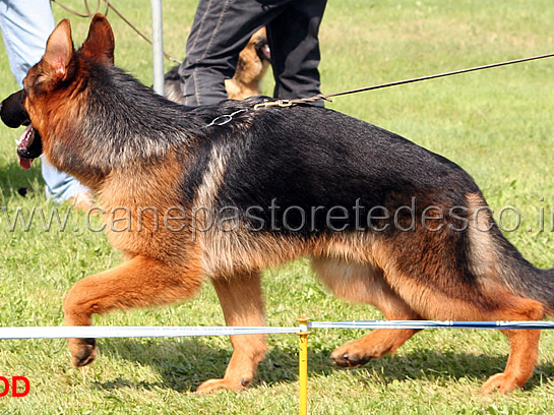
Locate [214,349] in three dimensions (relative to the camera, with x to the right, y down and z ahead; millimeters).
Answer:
(-339, 775, 8672)

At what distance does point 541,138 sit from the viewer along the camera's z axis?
59.6ft

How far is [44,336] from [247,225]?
156cm

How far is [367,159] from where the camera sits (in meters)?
6.94

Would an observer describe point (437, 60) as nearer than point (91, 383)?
No

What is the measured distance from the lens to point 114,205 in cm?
705

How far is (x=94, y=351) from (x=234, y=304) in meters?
1.20

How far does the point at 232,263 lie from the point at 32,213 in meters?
4.91

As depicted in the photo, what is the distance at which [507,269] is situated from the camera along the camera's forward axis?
734 cm

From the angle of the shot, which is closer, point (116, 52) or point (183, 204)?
point (183, 204)

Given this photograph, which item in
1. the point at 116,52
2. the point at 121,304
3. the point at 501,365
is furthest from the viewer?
the point at 116,52

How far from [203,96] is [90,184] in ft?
9.44

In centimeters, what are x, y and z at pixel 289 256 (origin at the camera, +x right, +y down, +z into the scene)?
(6, 23, 726)

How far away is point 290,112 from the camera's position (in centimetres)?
736

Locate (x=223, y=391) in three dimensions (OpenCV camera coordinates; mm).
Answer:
(-253, 863, 7468)

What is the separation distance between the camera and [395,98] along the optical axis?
874 inches

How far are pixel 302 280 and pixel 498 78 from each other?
1577cm

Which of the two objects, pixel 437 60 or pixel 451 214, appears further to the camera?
pixel 437 60

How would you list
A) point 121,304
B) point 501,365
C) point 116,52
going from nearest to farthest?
point 121,304
point 501,365
point 116,52

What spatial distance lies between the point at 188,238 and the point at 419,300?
1.10 meters

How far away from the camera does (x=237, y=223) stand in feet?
23.3

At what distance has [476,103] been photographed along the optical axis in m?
22.0

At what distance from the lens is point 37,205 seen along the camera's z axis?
1231cm
